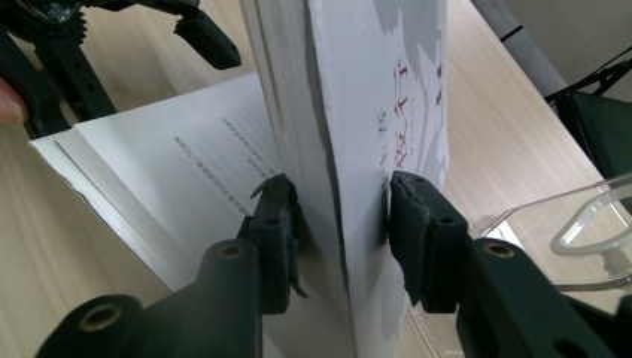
- point 97,331 z-depth (cm): 4.9
- Distance (point 610,157, point 339,264) (cm): 99.9
- point 339,264 distance from viewpoint (cm): 8.8
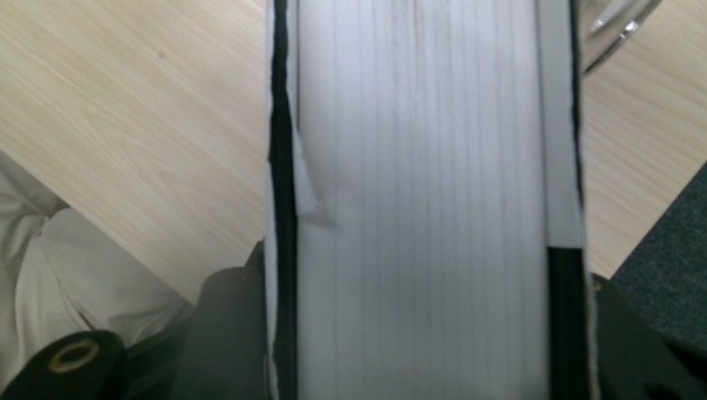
- point 359,369 z-depth (cm): 6.2
- Distance (point 45,332, point 179,290) (cm): 19.3
- point 644,112 distance from viewpoint (cm): 27.4
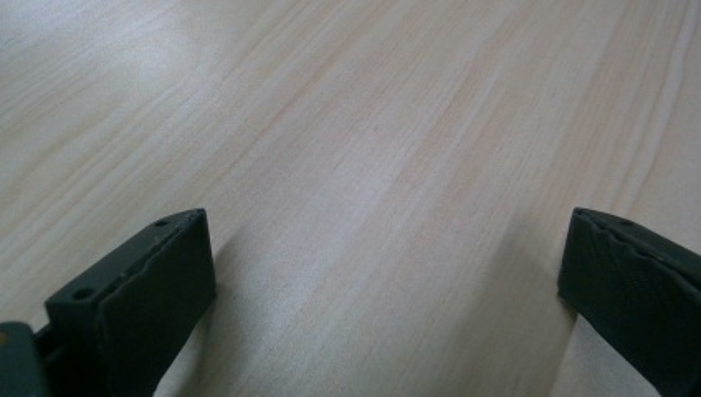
- point 609,298 z-depth (cm): 6.6
- Distance (point 609,298, point 523,167) (cm): 5.9
- point 362,333 distance from viewpoint (cm): 9.4
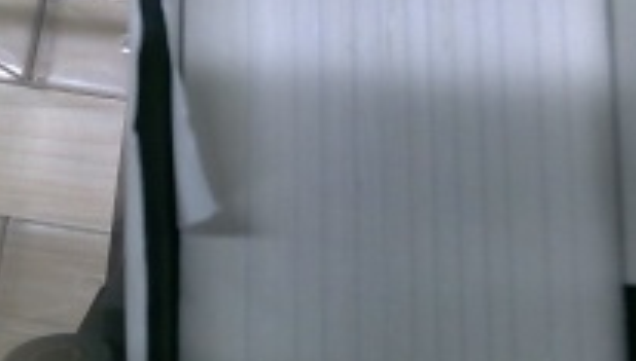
- point 504,344 z-depth (cm): 6.2
- Distance (point 529,344, point 118,38) (cm): 24.8
- point 529,344 distance from viewpoint (cm): 6.2
